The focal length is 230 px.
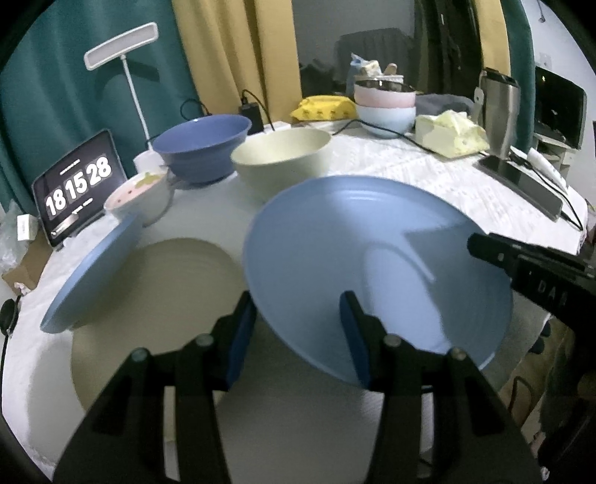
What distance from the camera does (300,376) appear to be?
0.13 meters

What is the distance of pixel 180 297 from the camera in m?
0.18

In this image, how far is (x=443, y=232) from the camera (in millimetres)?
169

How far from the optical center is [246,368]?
133mm

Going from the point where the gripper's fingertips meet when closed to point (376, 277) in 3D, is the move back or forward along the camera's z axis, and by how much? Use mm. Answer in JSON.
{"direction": "forward", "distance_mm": 25}

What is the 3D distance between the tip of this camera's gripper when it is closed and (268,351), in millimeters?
45

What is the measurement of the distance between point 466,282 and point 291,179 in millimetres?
181

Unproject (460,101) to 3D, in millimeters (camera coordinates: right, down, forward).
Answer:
(368, -312, 338)

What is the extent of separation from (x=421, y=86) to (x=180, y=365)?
1481mm

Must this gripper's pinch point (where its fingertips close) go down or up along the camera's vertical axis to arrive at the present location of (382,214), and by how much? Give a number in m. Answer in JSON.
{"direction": "up", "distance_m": 0.058}

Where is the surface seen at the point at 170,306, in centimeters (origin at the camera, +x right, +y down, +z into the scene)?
(-11.2, 5.9, 17.6)

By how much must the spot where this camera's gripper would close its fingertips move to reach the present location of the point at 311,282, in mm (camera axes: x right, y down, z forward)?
(10, -9, 13)

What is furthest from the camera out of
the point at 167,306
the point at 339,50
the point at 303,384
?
the point at 339,50

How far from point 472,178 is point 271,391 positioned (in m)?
0.35

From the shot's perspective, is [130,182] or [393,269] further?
[130,182]

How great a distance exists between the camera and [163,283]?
19.5cm

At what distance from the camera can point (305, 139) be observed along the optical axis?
0.28 m

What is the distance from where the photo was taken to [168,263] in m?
0.21

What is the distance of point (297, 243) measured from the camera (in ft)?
0.53

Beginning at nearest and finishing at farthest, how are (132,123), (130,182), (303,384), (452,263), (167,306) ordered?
(303,384)
(452,263)
(167,306)
(130,182)
(132,123)

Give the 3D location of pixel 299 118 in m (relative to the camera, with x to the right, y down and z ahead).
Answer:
(0.007, -0.268, 0.452)

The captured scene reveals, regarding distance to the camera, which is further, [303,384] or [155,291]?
[155,291]

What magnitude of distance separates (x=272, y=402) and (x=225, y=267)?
114 mm

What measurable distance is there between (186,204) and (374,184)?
0.864 ft

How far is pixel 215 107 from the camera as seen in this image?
1.400 ft

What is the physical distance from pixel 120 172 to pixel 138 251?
30.0cm

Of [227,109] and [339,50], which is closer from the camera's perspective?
[227,109]
